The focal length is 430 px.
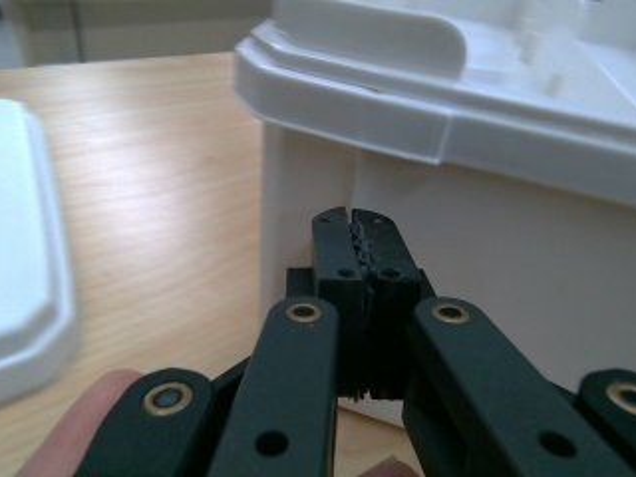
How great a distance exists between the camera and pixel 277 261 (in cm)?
15.3

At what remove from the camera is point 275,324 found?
0.228 ft

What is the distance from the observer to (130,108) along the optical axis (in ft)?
1.22

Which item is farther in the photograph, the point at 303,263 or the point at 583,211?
the point at 303,263

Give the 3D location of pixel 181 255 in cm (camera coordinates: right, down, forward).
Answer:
(-7.4, 0.9, 23.3)

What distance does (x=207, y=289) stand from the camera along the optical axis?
21.6 cm

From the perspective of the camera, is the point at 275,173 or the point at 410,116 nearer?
the point at 410,116

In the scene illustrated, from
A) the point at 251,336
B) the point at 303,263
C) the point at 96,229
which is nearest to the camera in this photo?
the point at 303,263

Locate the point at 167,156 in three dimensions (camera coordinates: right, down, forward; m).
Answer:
(-0.111, -0.061, 0.314)

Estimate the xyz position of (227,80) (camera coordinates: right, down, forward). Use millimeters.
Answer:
(-97, -168, 455)

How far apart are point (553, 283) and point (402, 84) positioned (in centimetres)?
6.6

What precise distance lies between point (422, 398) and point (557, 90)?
9.42 inches

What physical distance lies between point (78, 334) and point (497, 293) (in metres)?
0.16

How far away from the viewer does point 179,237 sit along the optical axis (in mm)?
244

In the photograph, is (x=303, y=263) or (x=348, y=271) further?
(x=303, y=263)

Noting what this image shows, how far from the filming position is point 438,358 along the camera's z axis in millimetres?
65

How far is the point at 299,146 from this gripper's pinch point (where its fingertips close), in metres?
0.04

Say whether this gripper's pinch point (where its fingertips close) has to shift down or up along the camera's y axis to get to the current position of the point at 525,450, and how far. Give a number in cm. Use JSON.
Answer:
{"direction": "down", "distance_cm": 1.6}

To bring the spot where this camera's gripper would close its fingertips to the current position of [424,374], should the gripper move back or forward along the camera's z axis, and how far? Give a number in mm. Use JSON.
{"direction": "back", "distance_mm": 39}

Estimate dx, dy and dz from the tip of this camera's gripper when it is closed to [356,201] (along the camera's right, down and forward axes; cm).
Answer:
(0.4, -1.8, 0.6)

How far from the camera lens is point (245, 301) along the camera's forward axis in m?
0.21

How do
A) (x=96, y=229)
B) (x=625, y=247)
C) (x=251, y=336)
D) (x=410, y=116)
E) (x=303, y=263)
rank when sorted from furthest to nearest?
(x=96, y=229) → (x=251, y=336) → (x=303, y=263) → (x=625, y=247) → (x=410, y=116)

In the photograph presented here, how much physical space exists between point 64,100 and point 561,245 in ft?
1.32

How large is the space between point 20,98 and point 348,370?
41.0 cm

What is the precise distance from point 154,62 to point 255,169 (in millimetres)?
258

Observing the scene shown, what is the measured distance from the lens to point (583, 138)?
9.0 centimetres

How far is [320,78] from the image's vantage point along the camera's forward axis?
0.333 ft
